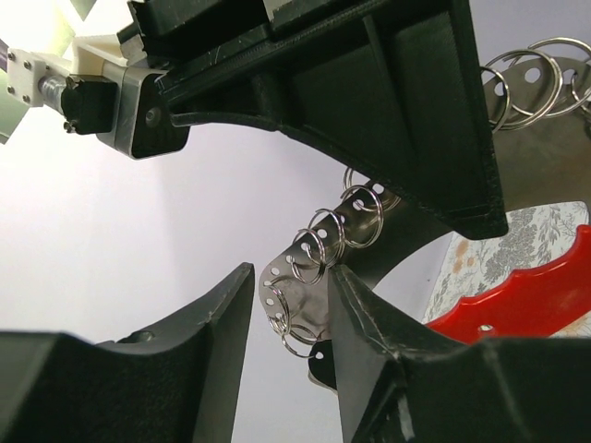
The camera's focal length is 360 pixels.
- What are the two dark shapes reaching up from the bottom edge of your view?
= Your own gripper's fingers
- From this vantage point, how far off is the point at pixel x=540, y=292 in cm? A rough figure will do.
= 13
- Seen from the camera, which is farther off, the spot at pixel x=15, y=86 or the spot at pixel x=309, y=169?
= spot at pixel x=309, y=169
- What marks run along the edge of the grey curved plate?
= A row of small round holes
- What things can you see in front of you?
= I can see black gripper fingers, a grey metal plate with wire rings through it, a red wavy-edged piece, a black bracket-like part and a pale wall.
